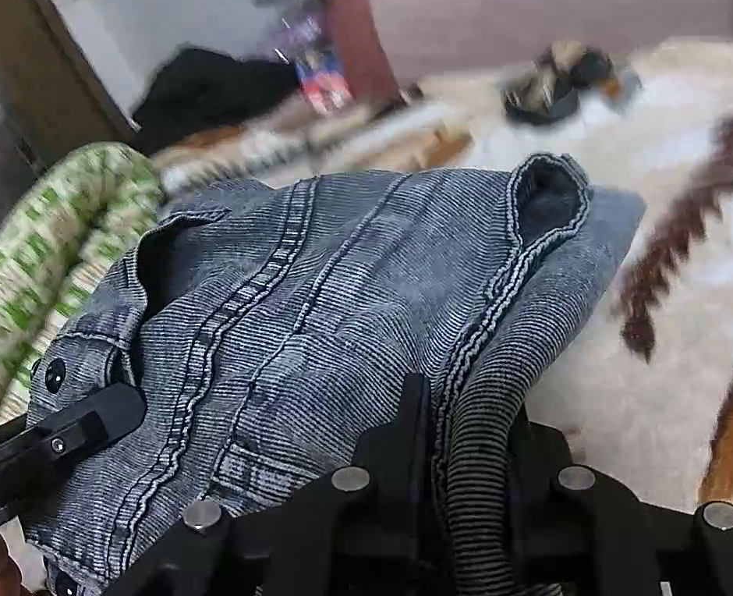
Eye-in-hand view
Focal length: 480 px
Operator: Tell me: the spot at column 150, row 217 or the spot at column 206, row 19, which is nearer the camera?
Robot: The spot at column 150, row 217.
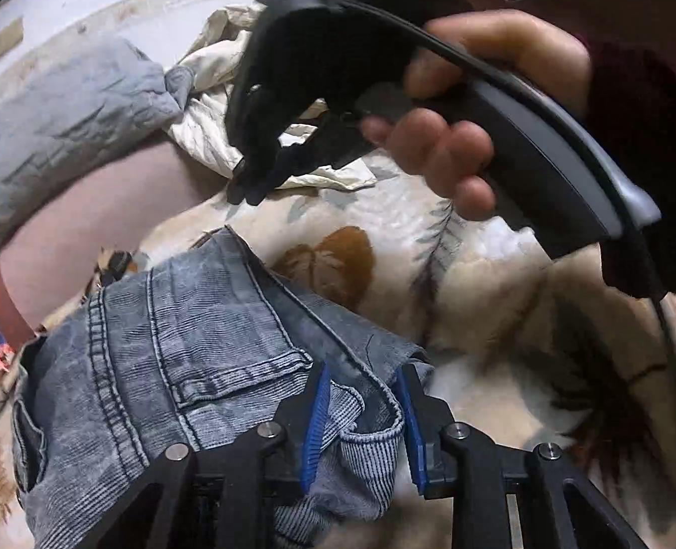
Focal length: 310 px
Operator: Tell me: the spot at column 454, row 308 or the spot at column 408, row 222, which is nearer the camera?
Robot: The spot at column 454, row 308.
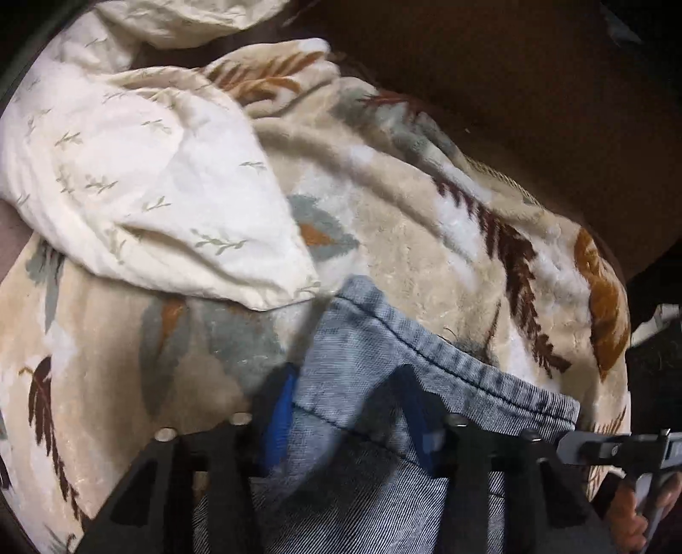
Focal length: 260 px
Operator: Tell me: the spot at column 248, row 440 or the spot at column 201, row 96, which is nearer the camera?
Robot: The spot at column 248, row 440.
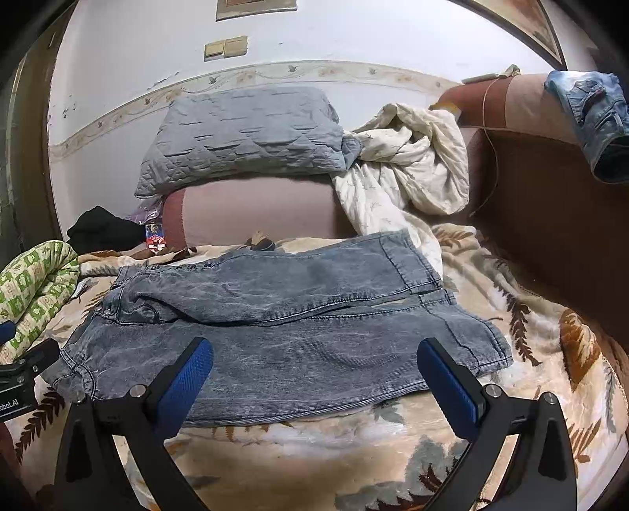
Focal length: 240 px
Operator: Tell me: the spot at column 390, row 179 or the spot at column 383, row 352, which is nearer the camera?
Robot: The spot at column 383, row 352.
